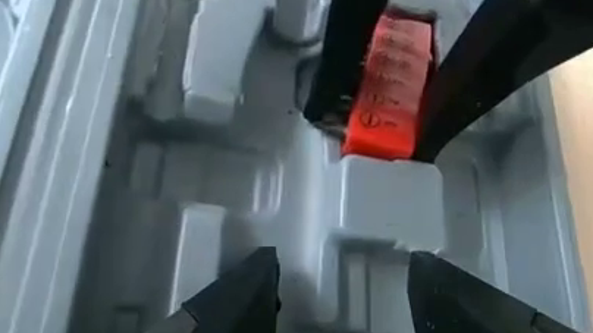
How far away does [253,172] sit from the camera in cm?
11.2

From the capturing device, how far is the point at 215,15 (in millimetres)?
112

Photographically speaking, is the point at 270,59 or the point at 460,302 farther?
the point at 270,59

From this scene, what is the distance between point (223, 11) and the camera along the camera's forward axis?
113 millimetres

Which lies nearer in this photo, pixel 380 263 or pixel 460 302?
pixel 460 302

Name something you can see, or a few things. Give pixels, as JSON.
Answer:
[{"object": "raised grey block", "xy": [389, 204]}]

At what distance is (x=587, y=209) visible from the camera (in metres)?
0.136

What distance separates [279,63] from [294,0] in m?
0.017

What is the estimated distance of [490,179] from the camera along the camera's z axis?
12.9 cm

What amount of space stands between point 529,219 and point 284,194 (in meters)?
0.062

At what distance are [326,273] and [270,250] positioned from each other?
1.3 centimetres

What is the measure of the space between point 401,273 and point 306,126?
0.042 m

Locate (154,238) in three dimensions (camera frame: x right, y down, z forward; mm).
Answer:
(-29, 15, 97)

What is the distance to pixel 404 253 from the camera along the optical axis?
0.108 metres

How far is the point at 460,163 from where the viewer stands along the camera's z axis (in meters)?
0.129

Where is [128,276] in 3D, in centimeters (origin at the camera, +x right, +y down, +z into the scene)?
(-3.4, 2.2, 9.4)

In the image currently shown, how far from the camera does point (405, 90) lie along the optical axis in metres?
0.113
